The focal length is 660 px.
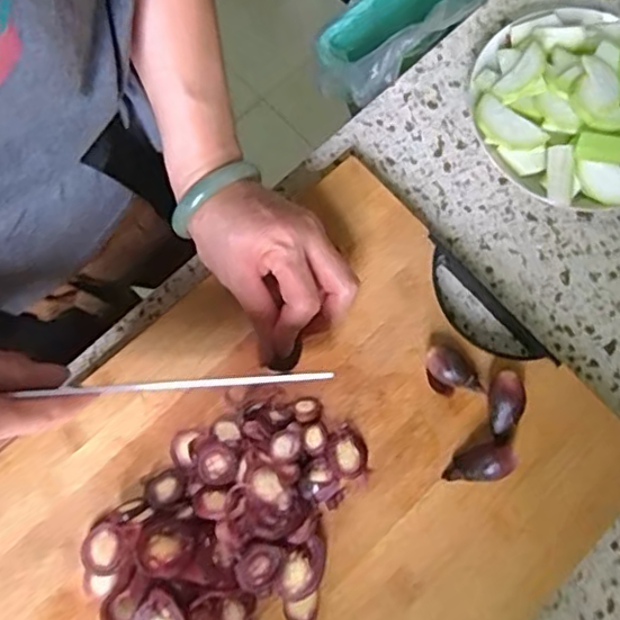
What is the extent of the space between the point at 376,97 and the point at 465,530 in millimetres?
320

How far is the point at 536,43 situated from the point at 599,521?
13.05 inches

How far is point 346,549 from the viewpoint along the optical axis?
17.10 inches

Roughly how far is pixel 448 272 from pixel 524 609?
8.32 inches

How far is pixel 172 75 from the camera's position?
0.392 m

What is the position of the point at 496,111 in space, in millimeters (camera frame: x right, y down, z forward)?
(141, -149, 462)

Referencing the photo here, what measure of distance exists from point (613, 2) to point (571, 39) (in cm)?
9.0

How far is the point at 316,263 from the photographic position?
1.328ft

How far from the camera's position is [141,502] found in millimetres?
445

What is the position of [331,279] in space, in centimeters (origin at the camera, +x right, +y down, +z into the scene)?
(1.5, -2.2, 40.6)

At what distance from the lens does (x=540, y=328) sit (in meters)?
0.471

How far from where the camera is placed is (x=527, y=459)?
43.4cm

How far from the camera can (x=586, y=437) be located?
0.431 m

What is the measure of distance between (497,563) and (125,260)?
1.106 feet

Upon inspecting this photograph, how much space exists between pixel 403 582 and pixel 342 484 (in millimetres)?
65

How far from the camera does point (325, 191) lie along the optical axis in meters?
0.477

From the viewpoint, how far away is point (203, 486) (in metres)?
0.442

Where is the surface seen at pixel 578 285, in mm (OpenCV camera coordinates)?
(199, -21, 473)
